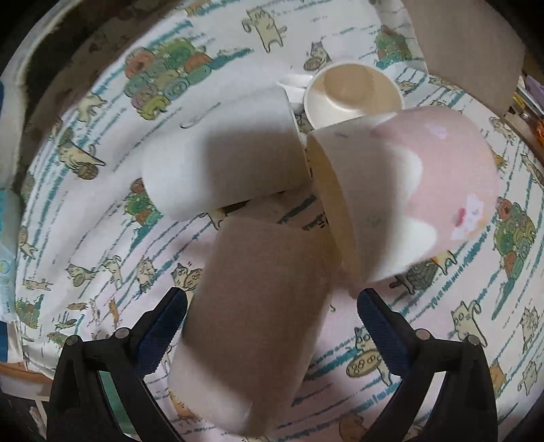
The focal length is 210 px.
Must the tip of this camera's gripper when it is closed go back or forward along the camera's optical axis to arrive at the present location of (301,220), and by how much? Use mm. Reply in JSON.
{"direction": "forward", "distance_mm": 28}

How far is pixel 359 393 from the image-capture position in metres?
0.100

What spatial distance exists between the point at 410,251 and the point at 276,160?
0.090m

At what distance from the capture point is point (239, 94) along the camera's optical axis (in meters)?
0.167

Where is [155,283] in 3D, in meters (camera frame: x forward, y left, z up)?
(0.188, 0.121, -0.055)

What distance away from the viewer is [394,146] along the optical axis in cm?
6.2

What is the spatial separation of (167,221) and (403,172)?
21.6cm

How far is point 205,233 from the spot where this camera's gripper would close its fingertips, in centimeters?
8.9

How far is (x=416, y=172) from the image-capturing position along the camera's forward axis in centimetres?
6.0

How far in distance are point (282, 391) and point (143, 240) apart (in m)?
0.213

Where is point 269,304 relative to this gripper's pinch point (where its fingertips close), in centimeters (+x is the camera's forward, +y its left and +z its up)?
(-4.0, 0.2, 0.3)

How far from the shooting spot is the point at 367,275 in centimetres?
7.6

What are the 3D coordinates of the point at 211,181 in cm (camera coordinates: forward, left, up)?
(13.2, 4.0, 3.2)

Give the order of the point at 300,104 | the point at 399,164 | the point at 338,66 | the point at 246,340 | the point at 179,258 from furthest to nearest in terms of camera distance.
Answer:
the point at 179,258 → the point at 300,104 → the point at 338,66 → the point at 246,340 → the point at 399,164

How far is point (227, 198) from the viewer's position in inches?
5.93

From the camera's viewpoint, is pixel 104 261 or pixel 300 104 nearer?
pixel 300 104

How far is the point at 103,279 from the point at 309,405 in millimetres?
293

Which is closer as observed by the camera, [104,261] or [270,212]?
[270,212]

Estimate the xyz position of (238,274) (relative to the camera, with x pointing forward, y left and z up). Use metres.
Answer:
(0.094, 0.015, -0.021)

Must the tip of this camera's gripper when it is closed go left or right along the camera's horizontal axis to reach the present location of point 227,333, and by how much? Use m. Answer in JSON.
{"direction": "left", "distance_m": 0.021}

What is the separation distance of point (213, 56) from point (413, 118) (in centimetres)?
15.9

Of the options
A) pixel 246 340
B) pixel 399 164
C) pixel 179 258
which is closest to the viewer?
pixel 399 164

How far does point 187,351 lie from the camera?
87 mm

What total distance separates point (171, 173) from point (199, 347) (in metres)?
0.108

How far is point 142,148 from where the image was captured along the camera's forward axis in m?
0.150

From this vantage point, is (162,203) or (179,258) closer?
(162,203)

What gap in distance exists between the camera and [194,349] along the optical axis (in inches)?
3.35
